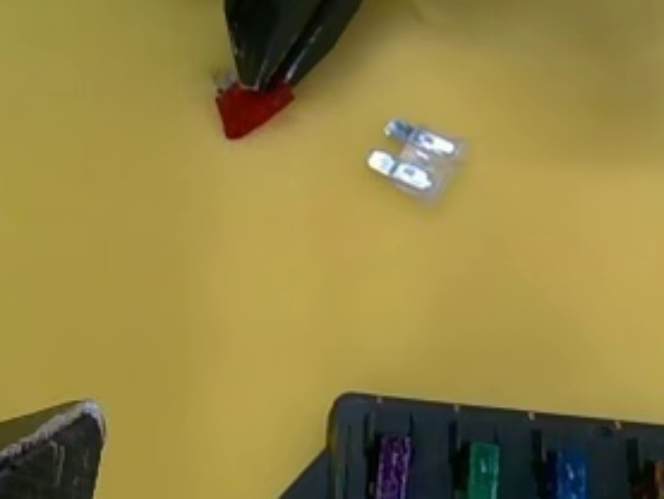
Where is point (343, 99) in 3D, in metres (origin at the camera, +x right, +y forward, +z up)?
(0.003, 0.232, 0.036)

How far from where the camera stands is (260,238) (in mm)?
211

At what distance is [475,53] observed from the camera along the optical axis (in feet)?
0.797

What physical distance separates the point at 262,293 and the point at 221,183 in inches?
1.14

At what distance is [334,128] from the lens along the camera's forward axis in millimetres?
227

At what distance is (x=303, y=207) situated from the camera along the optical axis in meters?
0.216

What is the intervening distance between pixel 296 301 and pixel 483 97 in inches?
2.89

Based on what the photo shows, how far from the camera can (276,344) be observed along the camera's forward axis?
0.201 metres

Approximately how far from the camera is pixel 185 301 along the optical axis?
0.664 ft

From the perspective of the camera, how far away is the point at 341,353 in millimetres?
202

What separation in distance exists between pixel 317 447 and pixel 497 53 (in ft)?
0.371

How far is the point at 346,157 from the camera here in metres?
0.224

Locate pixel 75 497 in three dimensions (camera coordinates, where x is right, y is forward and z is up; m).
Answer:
(-0.026, 0.093, -0.025)

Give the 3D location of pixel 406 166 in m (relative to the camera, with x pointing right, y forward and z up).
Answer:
(0.017, 0.225, 0.019)

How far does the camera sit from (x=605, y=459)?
0.570ft
